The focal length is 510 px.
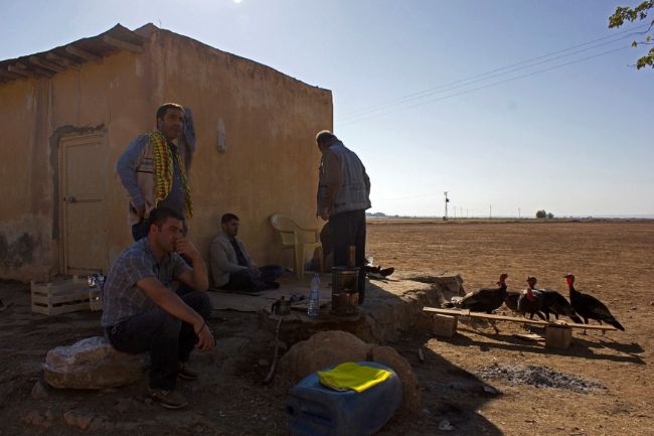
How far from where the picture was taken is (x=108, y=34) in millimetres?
5977

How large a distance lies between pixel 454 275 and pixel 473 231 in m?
37.2

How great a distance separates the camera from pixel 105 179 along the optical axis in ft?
22.2

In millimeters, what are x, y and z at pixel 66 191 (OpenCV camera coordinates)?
(-3793, -382, 7383)

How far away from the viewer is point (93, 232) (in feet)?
23.0

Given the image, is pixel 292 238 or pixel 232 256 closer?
pixel 232 256

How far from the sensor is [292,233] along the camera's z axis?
8.16 meters

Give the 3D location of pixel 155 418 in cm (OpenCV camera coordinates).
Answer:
(-110, 128, 324)

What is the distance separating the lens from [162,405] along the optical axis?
11.0 feet

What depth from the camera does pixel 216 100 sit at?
7129mm

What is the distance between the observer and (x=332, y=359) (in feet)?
13.2

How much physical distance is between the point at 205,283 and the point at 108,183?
359 cm

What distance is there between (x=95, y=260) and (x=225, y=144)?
2.41 meters

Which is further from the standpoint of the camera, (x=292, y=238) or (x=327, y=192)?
(x=292, y=238)

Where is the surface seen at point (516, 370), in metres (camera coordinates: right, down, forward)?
(1.89, 1.51, 5.04)

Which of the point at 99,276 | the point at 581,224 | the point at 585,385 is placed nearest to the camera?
the point at 585,385

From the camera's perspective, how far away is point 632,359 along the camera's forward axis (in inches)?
219

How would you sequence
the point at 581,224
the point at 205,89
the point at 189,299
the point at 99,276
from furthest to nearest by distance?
the point at 581,224 → the point at 205,89 → the point at 99,276 → the point at 189,299

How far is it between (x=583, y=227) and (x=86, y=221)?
63.8 meters

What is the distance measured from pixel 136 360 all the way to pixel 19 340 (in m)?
1.75

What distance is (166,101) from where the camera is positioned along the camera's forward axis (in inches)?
252

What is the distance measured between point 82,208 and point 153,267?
14.6 feet

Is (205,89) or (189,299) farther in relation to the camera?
(205,89)
